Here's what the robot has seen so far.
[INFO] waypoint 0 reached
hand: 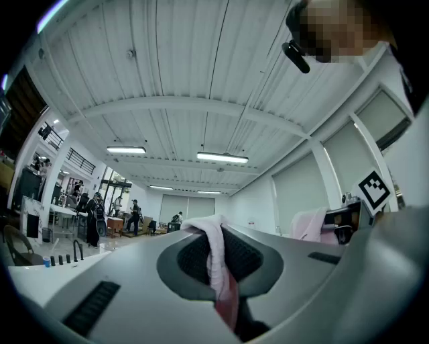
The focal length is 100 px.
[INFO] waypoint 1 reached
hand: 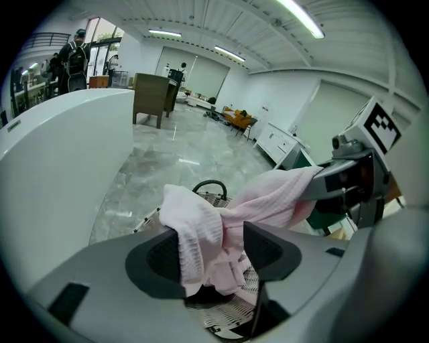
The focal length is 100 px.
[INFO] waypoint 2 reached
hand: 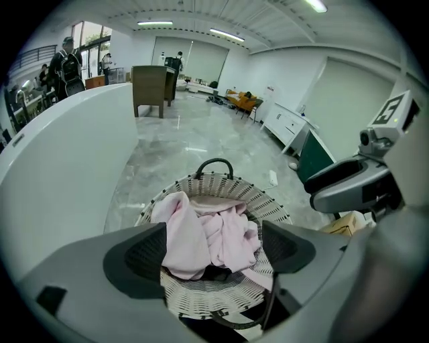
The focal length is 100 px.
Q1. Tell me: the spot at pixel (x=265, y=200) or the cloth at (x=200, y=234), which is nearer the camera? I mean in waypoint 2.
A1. The cloth at (x=200, y=234)

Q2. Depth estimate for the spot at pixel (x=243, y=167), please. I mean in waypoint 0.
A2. 3.29 metres

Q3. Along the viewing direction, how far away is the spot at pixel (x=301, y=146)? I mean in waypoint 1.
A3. 1.60 metres

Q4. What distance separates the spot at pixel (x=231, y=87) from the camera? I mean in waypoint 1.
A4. 4.18 metres

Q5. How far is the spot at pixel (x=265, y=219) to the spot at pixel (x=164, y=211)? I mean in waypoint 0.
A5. 4.83 metres

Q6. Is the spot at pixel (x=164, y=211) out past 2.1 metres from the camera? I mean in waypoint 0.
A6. Yes

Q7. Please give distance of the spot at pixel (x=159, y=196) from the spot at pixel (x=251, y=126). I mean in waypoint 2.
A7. 2.62 metres

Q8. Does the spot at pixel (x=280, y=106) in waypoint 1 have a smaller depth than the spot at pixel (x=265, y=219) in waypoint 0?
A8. Yes

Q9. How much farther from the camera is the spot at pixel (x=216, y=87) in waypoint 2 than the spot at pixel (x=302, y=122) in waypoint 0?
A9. 2.70 metres

